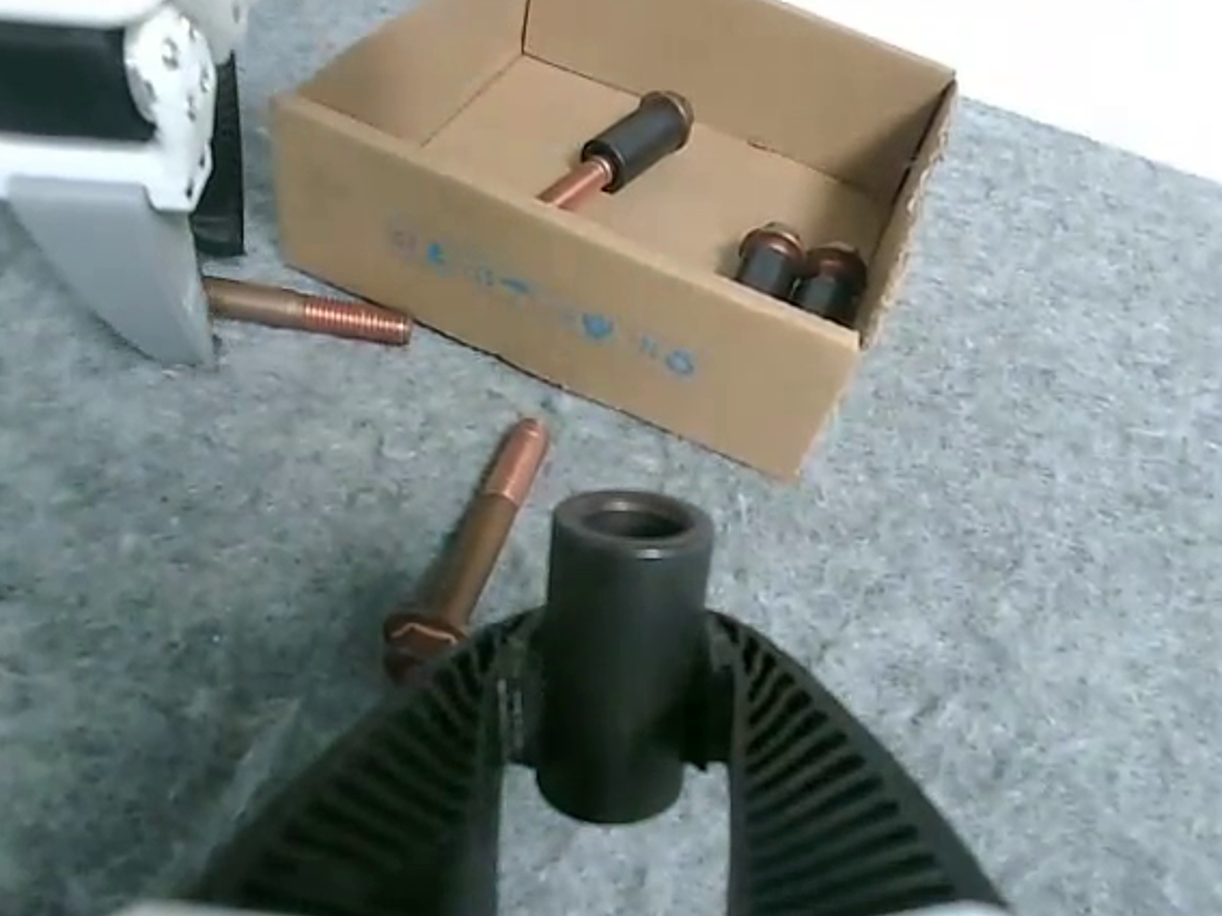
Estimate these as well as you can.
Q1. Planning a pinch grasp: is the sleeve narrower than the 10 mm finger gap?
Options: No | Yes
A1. No

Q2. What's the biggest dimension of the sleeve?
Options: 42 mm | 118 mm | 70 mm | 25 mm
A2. 42 mm

